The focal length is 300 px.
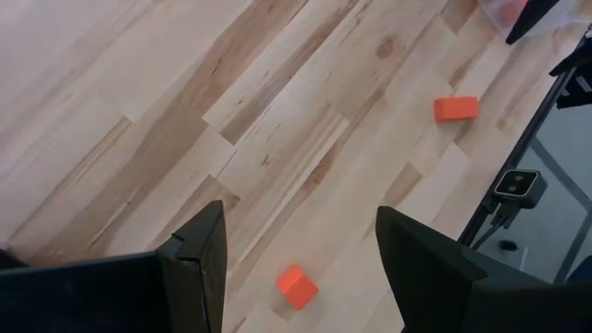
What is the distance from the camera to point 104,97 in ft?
0.938

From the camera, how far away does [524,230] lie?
153.6cm

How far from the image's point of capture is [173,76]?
0.305 metres

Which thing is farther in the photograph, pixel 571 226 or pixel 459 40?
pixel 571 226

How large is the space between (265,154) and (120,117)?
0.486ft

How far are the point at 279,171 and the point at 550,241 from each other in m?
1.910

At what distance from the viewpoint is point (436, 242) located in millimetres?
76

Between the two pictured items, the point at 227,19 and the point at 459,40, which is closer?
the point at 227,19

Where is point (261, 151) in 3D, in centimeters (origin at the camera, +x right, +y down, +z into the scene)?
(-4.1, -2.0, 33.2)

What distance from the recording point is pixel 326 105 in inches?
13.99

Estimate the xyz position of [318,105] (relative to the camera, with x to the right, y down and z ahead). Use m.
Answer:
(0.024, -0.074, 0.353)

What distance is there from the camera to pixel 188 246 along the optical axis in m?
0.069

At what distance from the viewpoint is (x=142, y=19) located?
0.296m

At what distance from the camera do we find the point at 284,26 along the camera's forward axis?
341mm

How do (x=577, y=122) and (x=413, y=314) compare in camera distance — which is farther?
(x=577, y=122)

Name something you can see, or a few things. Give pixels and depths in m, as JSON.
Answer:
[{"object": "bar", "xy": [455, 109], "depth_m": 0.393}, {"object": "cube", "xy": [296, 287], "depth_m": 0.319}]

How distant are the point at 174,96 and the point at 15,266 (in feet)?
0.664

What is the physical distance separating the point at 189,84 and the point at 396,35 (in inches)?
10.45
